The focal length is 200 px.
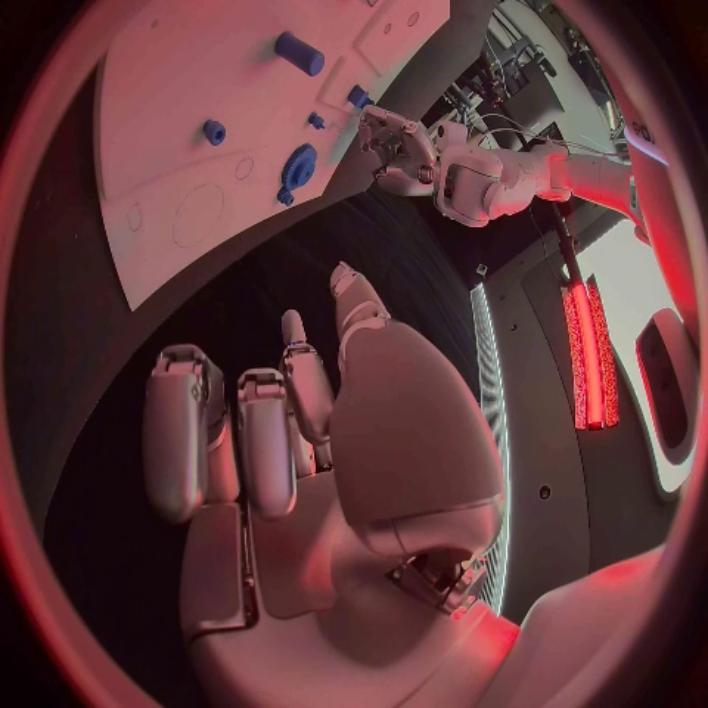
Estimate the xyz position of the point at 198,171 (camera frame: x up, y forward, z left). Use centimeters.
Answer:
(12.5, 11.3, 12.9)

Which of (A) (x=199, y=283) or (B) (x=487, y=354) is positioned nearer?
(A) (x=199, y=283)

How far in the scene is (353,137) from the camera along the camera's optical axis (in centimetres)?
29.3

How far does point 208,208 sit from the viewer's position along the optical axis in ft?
0.508

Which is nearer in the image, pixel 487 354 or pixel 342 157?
pixel 342 157

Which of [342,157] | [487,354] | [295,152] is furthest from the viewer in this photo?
[487,354]

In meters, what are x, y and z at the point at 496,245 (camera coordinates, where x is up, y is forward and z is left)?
(1.141, 2.028, -1.928)

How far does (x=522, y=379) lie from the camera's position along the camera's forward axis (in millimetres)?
1252

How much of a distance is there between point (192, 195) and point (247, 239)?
183mm

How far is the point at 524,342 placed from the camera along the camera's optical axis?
139.6 centimetres

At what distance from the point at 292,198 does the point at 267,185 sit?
0.055 meters

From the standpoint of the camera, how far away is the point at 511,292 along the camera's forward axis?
1.803 meters

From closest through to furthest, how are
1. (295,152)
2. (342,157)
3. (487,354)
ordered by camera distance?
(295,152) → (342,157) → (487,354)

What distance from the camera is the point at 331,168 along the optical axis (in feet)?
1.092

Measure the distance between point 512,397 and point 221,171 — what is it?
187.0 centimetres

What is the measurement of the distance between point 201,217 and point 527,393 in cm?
188.7

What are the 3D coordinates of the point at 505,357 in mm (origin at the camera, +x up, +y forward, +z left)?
(-24, 1507, -1449)

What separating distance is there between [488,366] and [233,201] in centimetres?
205.9

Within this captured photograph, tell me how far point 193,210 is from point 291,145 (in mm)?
137

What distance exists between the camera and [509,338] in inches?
61.36

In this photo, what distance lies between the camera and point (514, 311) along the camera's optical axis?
1.657 m

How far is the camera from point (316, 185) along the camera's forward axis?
340mm
